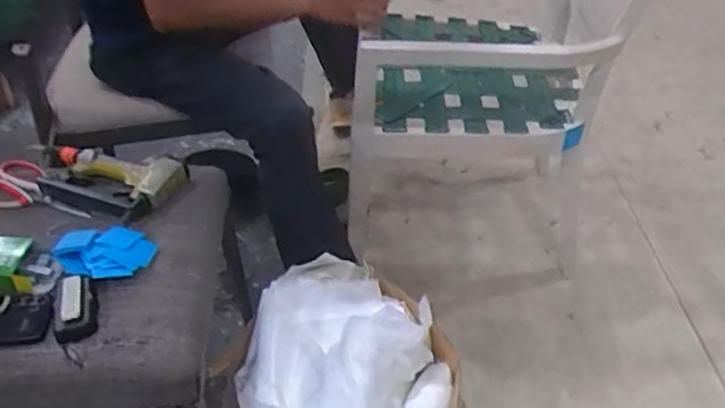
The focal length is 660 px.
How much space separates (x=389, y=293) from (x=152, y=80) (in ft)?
2.006

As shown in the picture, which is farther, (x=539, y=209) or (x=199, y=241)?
(x=539, y=209)

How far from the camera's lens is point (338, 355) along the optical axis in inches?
42.25

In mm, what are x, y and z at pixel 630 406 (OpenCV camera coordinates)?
(525, 396, 1294)

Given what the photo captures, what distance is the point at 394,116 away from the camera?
128.6 cm

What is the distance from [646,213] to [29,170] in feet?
4.755

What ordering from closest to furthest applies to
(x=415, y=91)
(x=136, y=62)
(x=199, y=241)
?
(x=199, y=241) < (x=136, y=62) < (x=415, y=91)

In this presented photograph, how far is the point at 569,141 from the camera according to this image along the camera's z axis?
51.04 inches

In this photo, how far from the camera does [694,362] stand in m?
1.365

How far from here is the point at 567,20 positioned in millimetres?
1488

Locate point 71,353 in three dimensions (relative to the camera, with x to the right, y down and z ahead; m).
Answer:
(-0.363, 0.186, 0.828)

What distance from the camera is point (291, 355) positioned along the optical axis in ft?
3.577

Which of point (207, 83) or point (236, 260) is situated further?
point (236, 260)

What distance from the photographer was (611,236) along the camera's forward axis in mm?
1672

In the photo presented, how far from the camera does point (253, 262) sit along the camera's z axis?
164.3 cm

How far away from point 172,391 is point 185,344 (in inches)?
2.31

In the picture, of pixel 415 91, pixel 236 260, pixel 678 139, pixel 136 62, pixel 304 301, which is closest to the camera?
pixel 304 301

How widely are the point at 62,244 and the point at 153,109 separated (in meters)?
0.432

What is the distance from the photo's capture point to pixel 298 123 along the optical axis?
1.157 metres

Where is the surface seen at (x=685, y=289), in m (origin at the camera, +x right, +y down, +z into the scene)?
(0.744, 0.197, 1.527)

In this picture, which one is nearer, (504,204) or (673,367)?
(673,367)

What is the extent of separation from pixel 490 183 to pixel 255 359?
955 mm

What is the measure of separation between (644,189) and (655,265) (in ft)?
0.951
